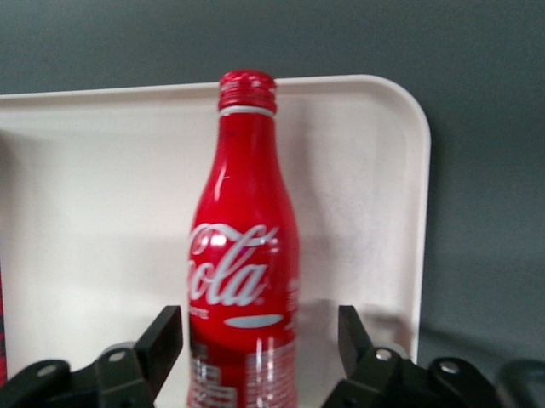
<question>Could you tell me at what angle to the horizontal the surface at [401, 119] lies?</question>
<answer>About 23 deg.</answer>
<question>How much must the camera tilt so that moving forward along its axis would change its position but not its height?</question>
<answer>About 73 deg.</answer>
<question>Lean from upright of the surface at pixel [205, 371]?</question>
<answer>About 76 deg.</answer>
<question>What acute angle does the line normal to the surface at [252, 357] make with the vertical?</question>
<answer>About 27 deg.</answer>
